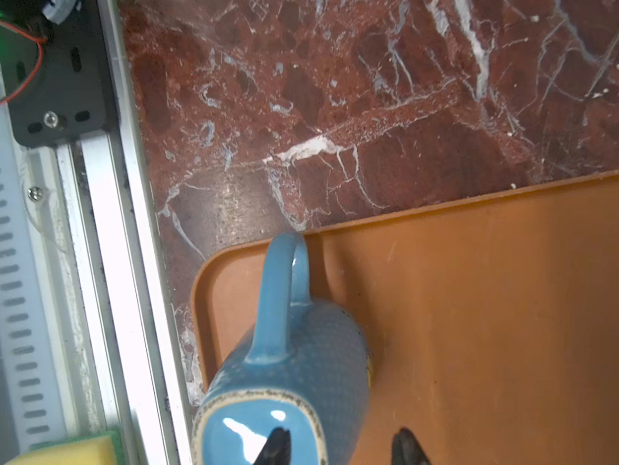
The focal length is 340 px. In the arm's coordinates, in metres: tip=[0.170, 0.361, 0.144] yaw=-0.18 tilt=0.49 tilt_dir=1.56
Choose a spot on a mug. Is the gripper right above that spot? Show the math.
Mug: pixel (291, 380)
Spot straight below the gripper: (343, 382)
Error right in the picture ≈ -0.018 m
Error up in the picture ≈ 0.006 m
Picture right, in the arm's axes = (cos(yaw), sin(yaw)) = (cos(-0.18), sin(-0.18)) = (0.984, -0.179)
Picture up, in the arm's axes = (-sin(yaw), cos(yaw)) = (0.179, 0.984)
Move = error right × picture right + error up × picture up = -0.018 × (0.984, -0.179) + 0.006 × (0.179, 0.984) = (-0.017, 0.009) m
Goal = tip + move = (0.170, 0.361) + (-0.017, 0.009) = (0.153, 0.370) m
Length of the move = √((-0.017)² + 0.009²) = 0.019 m
Lined up (within 0.02 m)? 0.019 < 0.02, so yes
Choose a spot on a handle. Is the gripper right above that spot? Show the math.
Handle: pixel (284, 282)
Spot straight below the gripper: (343, 382)
Error right in the picture ≈ -0.026 m
Error up in the picture ≈ 0.038 m
Picture right, in the arm's axes = (cos(yaw), sin(yaw)) = (cos(-0.18), sin(-0.18)) = (0.984, -0.179)
Picture up, in the arm's axes = (-sin(yaw), cos(yaw)) = (0.179, 0.984)
Move = error right × picture right + error up × picture up = -0.026 × (0.984, -0.179) + 0.038 × (0.179, 0.984) = (-0.019, 0.042) m
Goal = tip + move = (0.170, 0.361) + (-0.019, 0.042) = (0.151, 0.403) m
Length of the move = √((-0.019)² + 0.042²) = 0.046 m
Lined up (within 0.02 m)? 0.046 ≥ 0.02, so no
